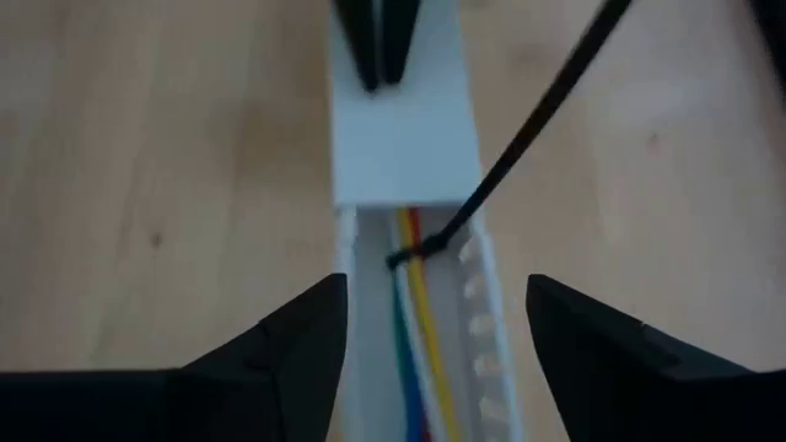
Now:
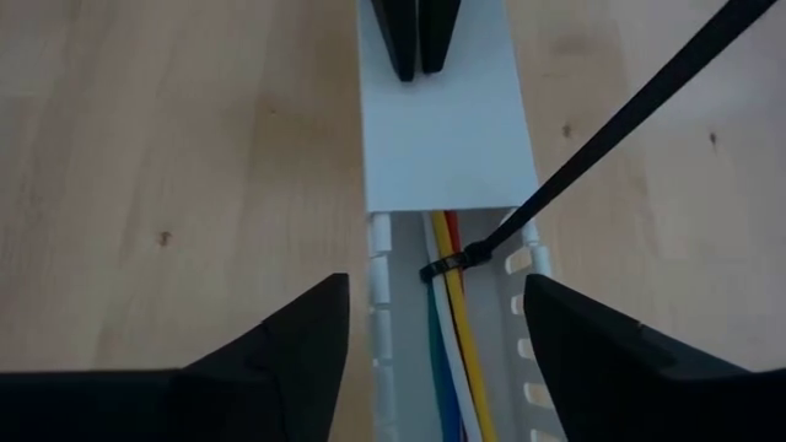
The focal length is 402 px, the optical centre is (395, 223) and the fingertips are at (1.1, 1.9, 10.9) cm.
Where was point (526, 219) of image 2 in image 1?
[471, 211]
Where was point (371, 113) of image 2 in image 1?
[341, 118]
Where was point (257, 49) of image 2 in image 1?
[239, 63]
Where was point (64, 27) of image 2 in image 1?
[54, 42]
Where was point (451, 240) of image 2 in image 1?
[413, 233]
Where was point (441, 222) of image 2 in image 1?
[404, 217]
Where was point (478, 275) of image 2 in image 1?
[437, 264]
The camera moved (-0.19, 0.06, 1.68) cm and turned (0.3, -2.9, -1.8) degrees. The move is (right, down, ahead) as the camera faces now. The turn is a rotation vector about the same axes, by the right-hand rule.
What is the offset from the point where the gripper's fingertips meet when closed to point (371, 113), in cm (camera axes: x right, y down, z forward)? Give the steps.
In image 1: (341, 118)
Lens distortion: small
Without the rotation = (341, 118) rotated by (-0.3, 2.9, 1.8) degrees = (365, 119)
Disparity in x = 365 − 371 = -6 px, too small to triangulate
Estimated depth ≈ 11.8 cm
Right of the camera = (x − centre x) × depth / focal length = (371 − 395) × 11.8 / 402 = -0.7 cm
Down from the camera = (y − centre y) × depth / focal length = (113 − 223) × 11.8 / 402 = -3.2 cm
Offset = (right, down, depth) − fingertips = (-0.7, -3.2, 11.8) − (1.1, 1.9, 10.9) = (-1.8, -5.1, 0.9) cm
Would closing now pinch that exact spot? no
